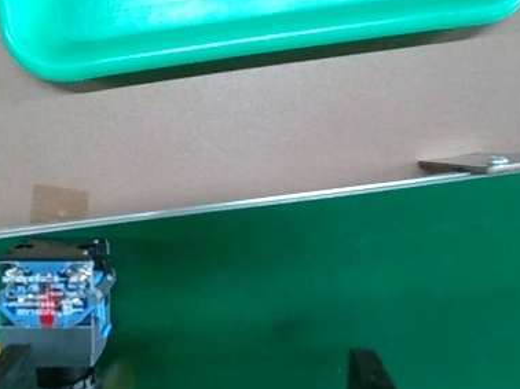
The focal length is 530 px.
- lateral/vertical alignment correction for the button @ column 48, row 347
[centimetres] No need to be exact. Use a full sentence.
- The in-plane displacement between the gripper axis and the button @ column 48, row 347 amounts to 5 cm left and 0 cm up.
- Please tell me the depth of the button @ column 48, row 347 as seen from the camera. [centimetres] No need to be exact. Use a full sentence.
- The button @ column 48, row 347 is at a depth of 17 cm.
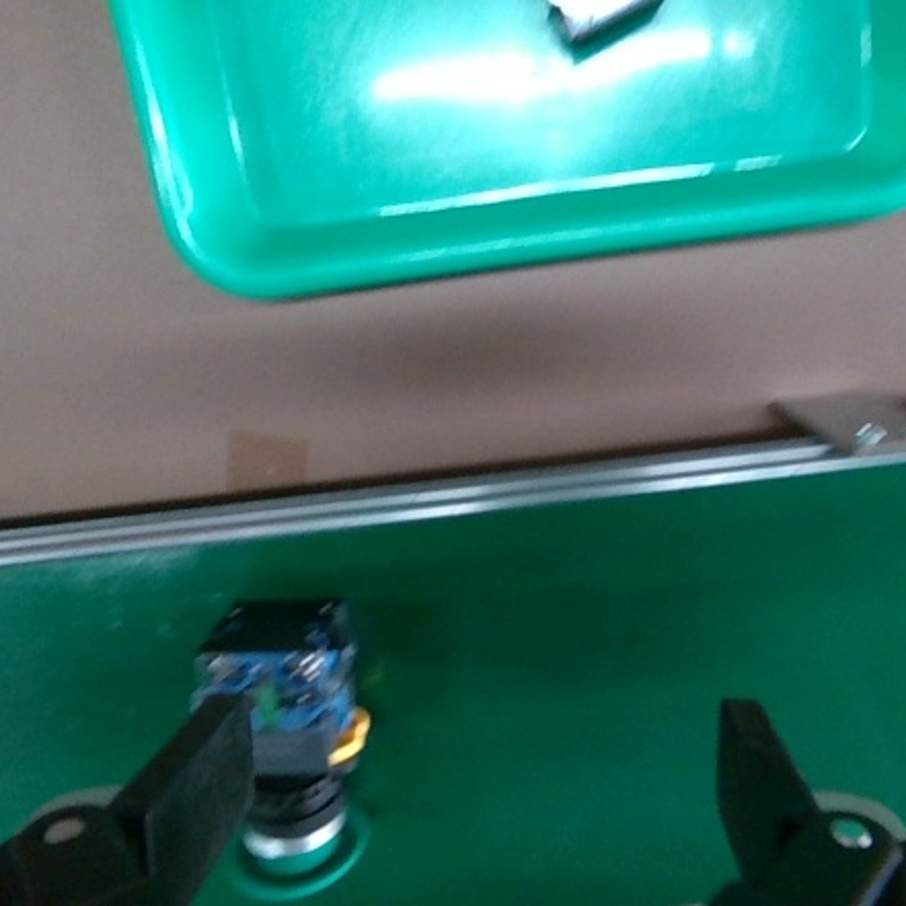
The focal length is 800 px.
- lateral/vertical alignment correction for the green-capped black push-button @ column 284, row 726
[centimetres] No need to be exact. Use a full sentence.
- The in-plane displacement between the gripper axis and the green-capped black push-button @ column 284, row 726 amounts to 6 cm left and 2 cm down.
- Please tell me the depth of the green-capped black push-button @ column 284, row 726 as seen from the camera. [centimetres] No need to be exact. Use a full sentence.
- The green-capped black push-button @ column 284, row 726 is at a depth of 21 cm.
